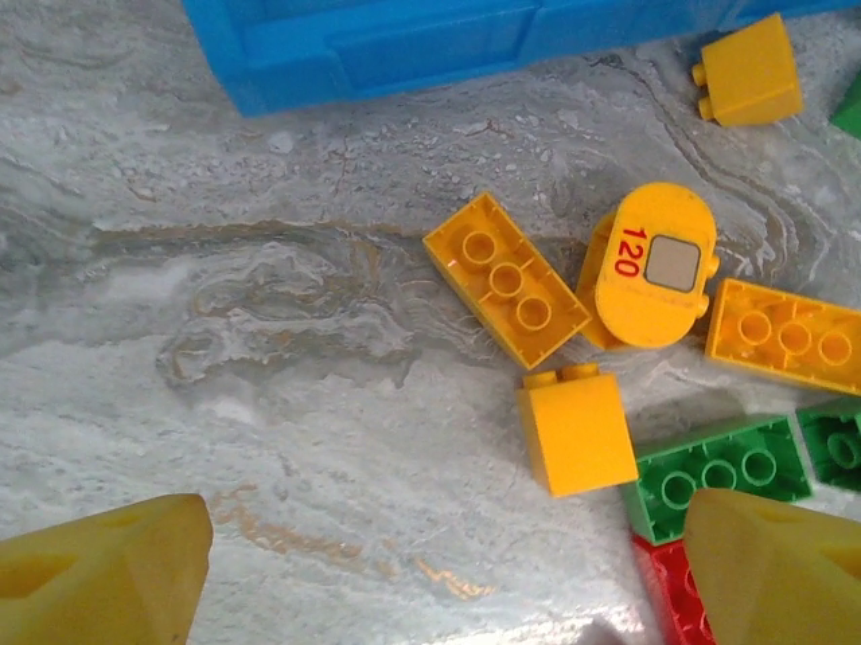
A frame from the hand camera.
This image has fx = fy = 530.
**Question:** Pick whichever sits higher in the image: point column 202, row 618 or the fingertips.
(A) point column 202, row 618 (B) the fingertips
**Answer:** (B) the fingertips

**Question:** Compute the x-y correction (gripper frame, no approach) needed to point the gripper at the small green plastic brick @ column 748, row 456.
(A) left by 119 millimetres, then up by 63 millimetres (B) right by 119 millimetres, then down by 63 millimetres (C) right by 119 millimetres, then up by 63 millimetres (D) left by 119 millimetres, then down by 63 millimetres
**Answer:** (B) right by 119 millimetres, then down by 63 millimetres

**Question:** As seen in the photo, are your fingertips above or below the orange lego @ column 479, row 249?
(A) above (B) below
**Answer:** (B) below

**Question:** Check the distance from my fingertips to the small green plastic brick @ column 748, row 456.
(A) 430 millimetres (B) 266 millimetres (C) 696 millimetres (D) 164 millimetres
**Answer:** (D) 164 millimetres

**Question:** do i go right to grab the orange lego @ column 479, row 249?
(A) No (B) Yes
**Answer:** (B) Yes

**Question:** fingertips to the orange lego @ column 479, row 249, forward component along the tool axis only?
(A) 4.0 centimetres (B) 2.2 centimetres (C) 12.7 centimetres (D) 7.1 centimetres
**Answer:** (C) 12.7 centimetres

